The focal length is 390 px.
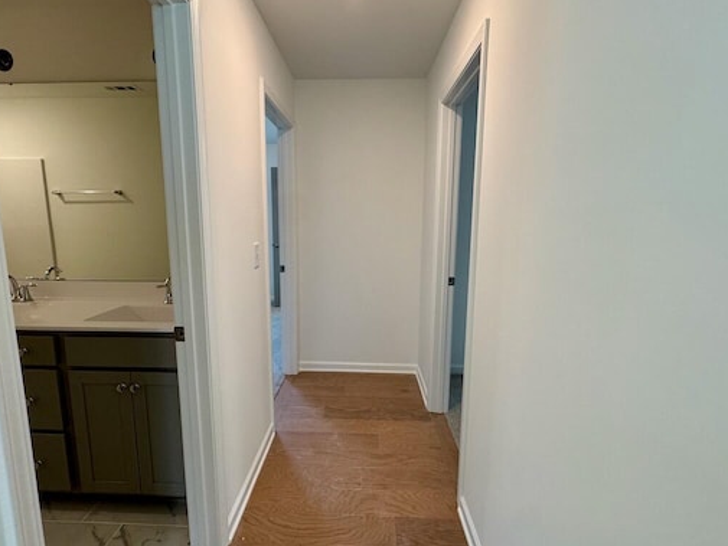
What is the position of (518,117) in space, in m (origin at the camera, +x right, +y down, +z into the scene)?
(0.48, -0.48, 1.22)

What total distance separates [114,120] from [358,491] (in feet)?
7.68

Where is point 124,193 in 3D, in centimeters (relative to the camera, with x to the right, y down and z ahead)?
(-133, -44, 208)

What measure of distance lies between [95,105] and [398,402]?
104 inches

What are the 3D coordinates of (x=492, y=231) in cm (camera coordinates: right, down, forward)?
(48, -16, 146)

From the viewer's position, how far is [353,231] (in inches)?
125

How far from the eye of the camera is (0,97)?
194 centimetres

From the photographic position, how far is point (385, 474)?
208 cm

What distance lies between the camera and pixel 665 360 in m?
0.64

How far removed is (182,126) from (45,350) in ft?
3.79

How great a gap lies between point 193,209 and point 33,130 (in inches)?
58.1

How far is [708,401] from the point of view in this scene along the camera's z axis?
1.82 ft

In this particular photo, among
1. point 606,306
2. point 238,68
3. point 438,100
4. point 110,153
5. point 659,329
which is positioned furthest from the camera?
point 438,100

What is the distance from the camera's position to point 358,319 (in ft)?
10.8

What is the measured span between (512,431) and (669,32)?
106 centimetres

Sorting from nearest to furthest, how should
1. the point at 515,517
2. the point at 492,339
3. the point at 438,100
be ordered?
the point at 515,517 < the point at 492,339 < the point at 438,100

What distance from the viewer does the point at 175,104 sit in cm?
125

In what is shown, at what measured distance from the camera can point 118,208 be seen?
2.09 m

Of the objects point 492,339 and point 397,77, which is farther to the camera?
point 397,77

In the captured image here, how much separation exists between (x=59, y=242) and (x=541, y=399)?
246cm

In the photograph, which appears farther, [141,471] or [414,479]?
[414,479]

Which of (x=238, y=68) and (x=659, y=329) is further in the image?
(x=238, y=68)

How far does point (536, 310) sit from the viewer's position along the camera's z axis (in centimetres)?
108
